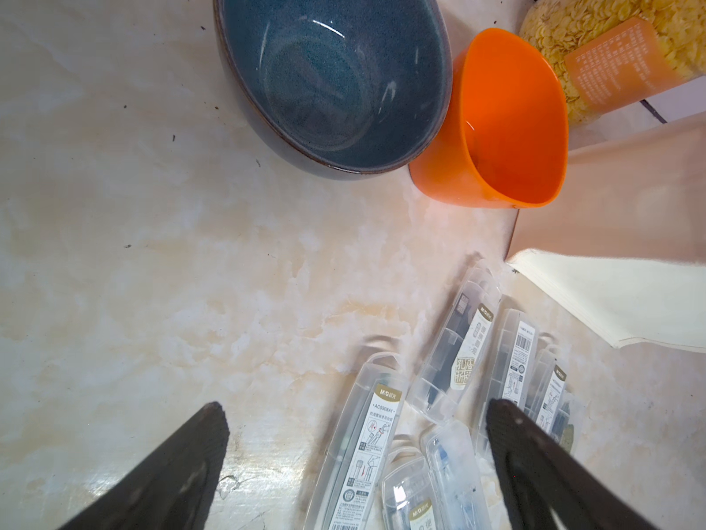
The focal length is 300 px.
Measured from the camera, the spot at pixel (236, 63) is 133 mm away.
Relative to the camera, the spot at pixel (61, 134) sits at a depth of 155 mm.
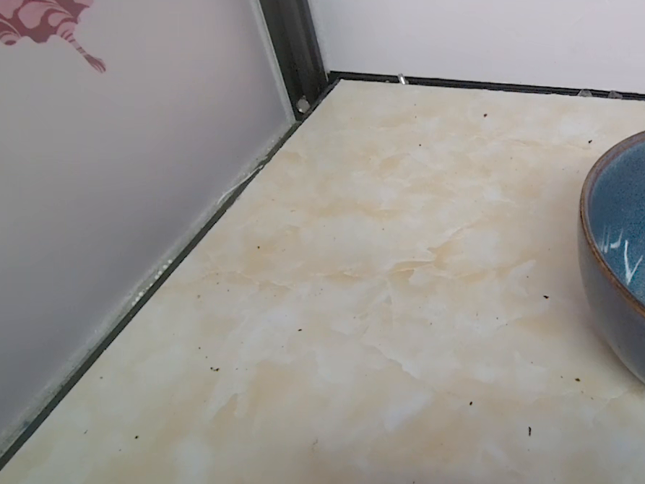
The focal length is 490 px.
Measured from the camera, the spot at pixel (589, 407) is 176 mm away.
Relative to the camera, the spot at pixel (78, 191) sits at a depth of 338 mm.
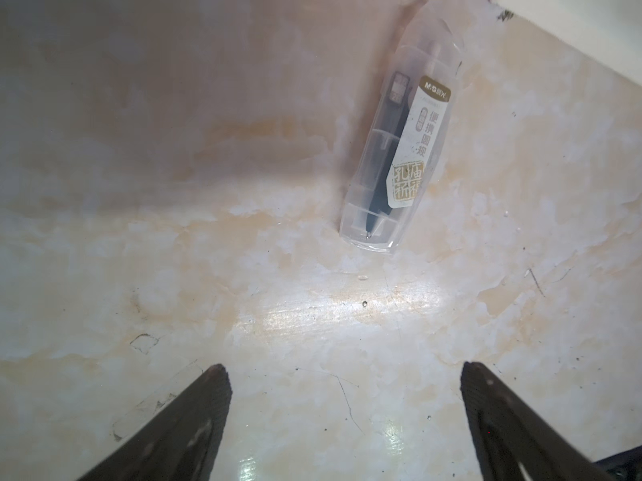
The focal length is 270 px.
Measured from the camera, the spot at pixel (218, 240) is 169 mm away.
Relative to the camera, the spot at pixel (389, 223) sits at a depth of 164 mm.
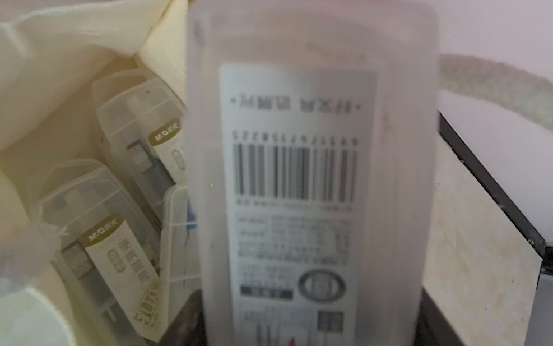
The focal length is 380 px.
Measured from the camera, the spot at pixel (346, 187) is 63 mm away.
Relative to the camera, the spot at pixel (135, 221) sits at a depth of 231 mm.
